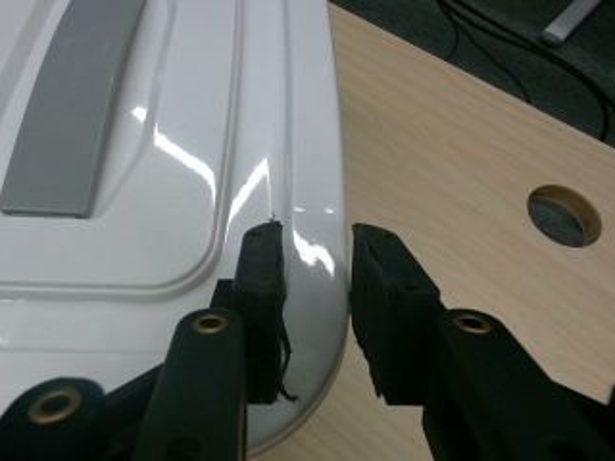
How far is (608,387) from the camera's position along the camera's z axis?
0.240 m

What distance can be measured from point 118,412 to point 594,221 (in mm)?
333

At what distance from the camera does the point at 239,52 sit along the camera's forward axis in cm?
16.0

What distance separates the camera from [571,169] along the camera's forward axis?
31.7 cm

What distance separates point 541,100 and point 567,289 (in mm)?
1225

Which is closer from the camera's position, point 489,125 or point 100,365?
point 100,365

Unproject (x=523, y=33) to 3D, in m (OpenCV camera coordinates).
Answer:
(0.721, -0.660, 1.437)

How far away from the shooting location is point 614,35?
4.831 ft

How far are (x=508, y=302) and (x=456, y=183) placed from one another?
0.089 m

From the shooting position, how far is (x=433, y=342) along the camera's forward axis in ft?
0.244

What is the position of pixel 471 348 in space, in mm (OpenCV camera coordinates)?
(25, 18, 66)

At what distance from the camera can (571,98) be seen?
51.20 inches

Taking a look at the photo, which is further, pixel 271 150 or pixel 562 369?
pixel 562 369

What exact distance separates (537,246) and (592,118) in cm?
124.9

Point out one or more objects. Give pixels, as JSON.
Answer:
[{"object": "lid", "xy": [70, 145]}]

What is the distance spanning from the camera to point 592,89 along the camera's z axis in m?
1.331

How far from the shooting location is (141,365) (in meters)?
0.087

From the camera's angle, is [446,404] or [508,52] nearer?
[446,404]
